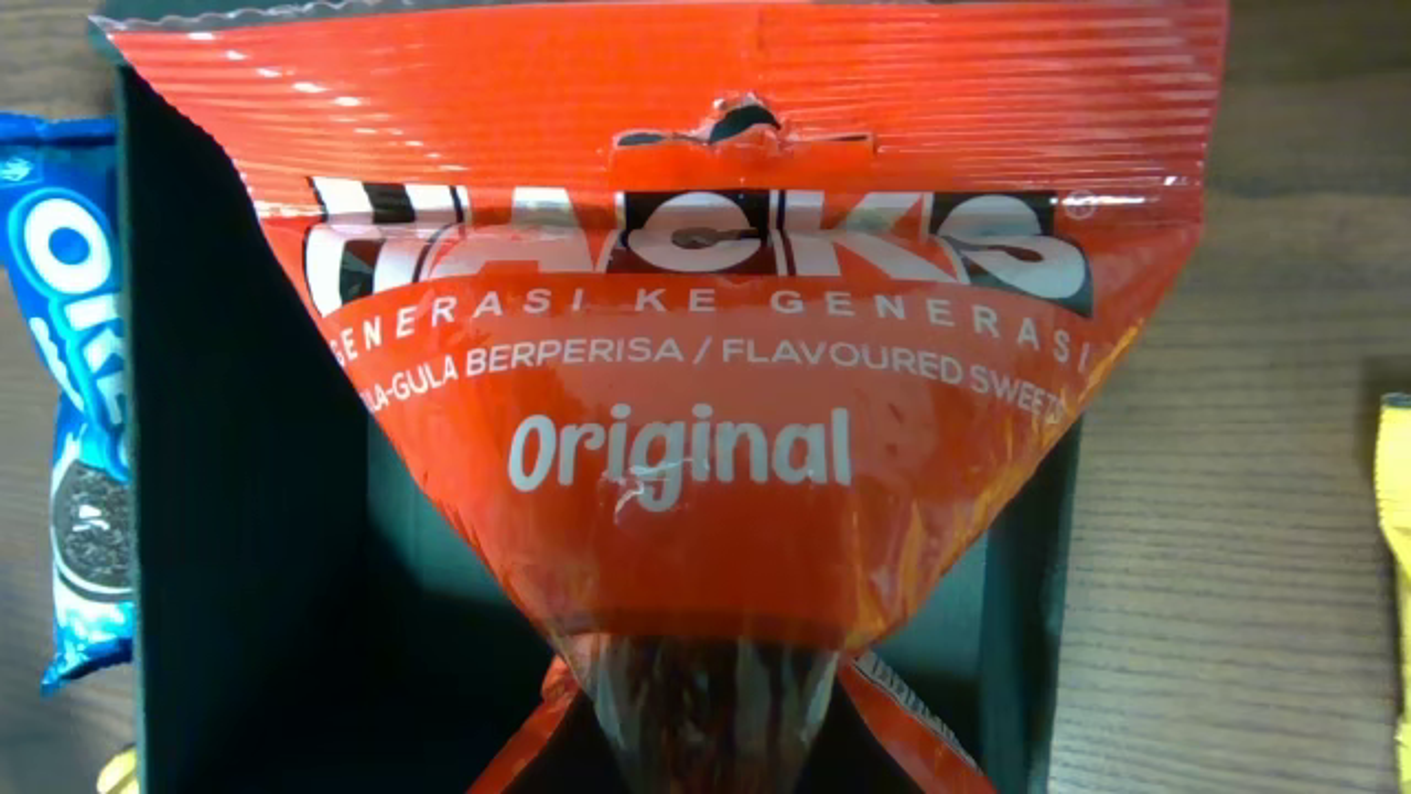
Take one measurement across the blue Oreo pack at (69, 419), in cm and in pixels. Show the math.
Real size: about 17.3 cm
Endpoints: (54, 124), (82, 674)
Size in pixels = sqrt((82 - 54)^2 + (674 - 124)^2) = 551 px
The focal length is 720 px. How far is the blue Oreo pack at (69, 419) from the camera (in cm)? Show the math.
Distance from the camera = focal length * real size / size in pixels = 720 * 17.3 / 551 = 22.6 cm
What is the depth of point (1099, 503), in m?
0.18
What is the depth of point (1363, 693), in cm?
16.8
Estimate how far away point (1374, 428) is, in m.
0.16
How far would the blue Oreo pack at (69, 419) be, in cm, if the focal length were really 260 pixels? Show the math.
Distance from the camera = focal length * real size / size in pixels = 260 * 17.3 / 551 = 8.2 cm
